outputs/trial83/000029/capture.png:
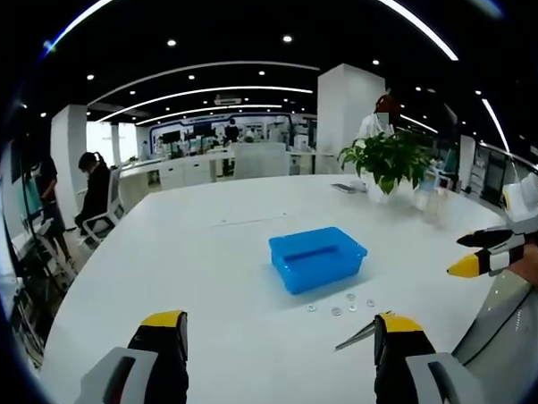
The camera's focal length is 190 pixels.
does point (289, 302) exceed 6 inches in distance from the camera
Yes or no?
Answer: yes
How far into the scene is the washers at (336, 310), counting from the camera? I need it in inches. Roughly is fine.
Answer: 10 inches
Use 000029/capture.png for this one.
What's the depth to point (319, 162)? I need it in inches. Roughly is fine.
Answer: 130 inches
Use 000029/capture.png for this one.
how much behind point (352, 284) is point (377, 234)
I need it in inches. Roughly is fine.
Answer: 7 inches
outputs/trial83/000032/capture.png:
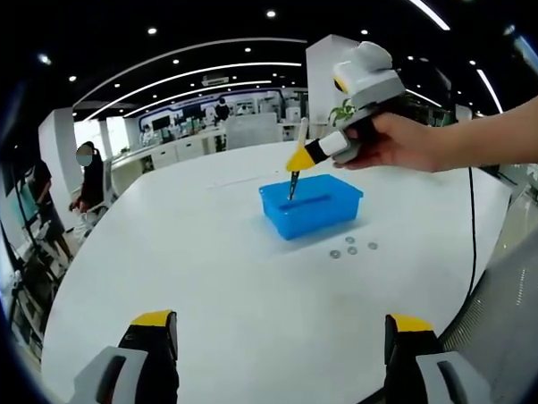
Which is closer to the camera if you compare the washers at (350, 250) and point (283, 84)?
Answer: the washers at (350, 250)
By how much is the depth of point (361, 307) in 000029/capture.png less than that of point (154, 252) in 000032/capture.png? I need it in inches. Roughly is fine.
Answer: 2 inches
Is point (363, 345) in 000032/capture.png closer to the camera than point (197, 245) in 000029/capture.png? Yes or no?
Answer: yes
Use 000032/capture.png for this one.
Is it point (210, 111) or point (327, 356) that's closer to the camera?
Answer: point (327, 356)
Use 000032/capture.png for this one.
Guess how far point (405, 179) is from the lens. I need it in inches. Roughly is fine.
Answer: 20 inches
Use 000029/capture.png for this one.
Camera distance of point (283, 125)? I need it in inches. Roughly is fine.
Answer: 201 inches
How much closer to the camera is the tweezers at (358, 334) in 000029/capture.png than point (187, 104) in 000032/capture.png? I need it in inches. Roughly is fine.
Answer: 169 inches
